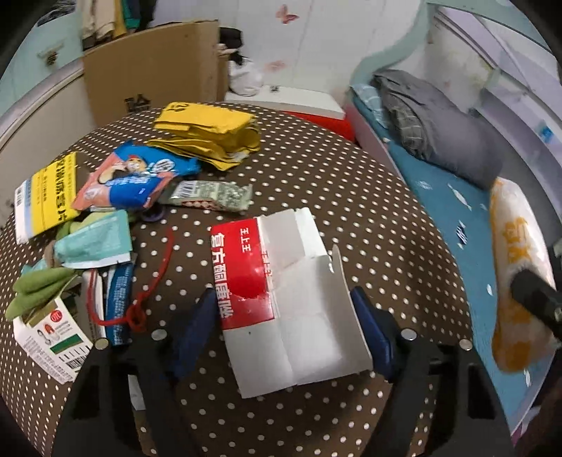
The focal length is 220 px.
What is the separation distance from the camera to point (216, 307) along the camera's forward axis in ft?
0.34

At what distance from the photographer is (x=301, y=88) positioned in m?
1.16

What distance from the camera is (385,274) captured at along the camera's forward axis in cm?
15.3

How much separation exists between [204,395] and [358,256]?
0.14 metres

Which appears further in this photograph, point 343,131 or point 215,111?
point 343,131

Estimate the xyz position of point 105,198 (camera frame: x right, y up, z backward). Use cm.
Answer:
(-12.5, 2.5, -11.2)

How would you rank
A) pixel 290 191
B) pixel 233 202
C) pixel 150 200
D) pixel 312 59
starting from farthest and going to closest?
pixel 312 59, pixel 290 191, pixel 233 202, pixel 150 200

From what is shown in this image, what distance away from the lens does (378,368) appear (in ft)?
0.21

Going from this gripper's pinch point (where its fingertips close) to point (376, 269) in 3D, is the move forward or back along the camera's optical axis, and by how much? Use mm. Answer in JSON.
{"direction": "forward", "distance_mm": 24}

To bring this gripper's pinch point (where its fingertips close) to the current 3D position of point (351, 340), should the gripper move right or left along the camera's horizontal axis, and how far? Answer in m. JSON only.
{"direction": "right", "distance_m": 0.032}

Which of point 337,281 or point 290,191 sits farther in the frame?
point 290,191

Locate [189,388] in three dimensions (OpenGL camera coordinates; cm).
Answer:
(-5.3, -8.8, -9.2)

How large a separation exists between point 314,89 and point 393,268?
1398 mm

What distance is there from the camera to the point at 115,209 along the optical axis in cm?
11.8

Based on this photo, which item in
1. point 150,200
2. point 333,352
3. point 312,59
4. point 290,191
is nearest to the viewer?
point 333,352

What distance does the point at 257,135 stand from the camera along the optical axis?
0.19 metres

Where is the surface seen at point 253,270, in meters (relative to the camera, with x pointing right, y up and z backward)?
(-0.016, -0.019, -0.115)

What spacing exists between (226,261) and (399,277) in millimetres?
131

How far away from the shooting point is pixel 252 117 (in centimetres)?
16.5

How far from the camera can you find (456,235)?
0.62 m

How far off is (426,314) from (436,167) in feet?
3.50

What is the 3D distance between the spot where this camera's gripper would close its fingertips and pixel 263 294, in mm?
24

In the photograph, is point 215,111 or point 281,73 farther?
point 281,73

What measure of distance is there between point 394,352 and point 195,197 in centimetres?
15.7

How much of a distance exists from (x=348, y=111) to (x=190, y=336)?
1483 mm

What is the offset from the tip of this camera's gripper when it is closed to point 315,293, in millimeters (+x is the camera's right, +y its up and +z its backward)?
(17, 4, 22)

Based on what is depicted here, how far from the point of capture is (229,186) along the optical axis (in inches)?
6.22
